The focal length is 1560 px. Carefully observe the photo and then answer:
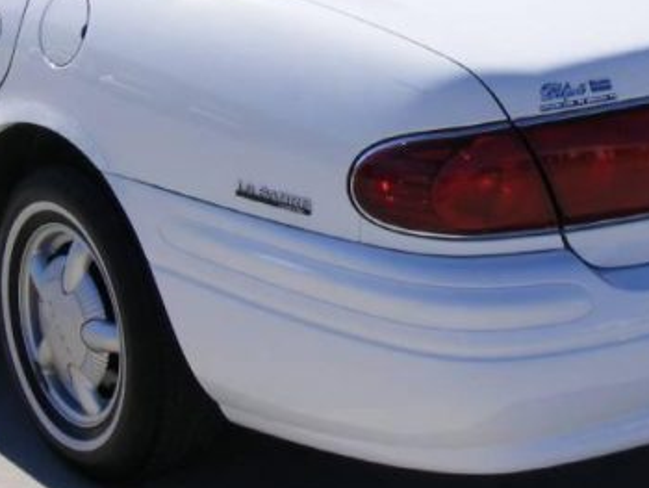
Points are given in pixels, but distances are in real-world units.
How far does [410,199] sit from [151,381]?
847mm

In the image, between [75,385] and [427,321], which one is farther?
[75,385]

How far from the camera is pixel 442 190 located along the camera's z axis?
2.72 meters

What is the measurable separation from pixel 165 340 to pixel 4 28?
2.72 ft

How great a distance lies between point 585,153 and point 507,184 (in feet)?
0.54

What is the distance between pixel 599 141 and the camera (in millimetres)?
2800

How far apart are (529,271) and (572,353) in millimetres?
161

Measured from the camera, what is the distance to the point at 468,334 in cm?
271

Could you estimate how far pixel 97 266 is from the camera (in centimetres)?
341

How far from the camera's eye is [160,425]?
335 centimetres

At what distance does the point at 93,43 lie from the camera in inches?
128

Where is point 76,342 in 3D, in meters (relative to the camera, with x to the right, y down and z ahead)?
(-0.56, 0.22, 3.51)

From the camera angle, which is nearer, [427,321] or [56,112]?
[427,321]

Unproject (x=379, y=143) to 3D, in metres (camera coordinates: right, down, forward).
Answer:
(0.10, -0.18, 2.74)

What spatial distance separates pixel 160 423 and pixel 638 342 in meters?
1.07

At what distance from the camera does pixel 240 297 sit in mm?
2958

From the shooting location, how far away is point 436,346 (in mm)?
2718

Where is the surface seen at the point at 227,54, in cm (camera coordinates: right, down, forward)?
(-19, -36, 298)

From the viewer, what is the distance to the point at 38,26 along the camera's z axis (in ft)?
11.2

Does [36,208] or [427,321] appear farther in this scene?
[36,208]

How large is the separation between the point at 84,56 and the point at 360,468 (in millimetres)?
1192
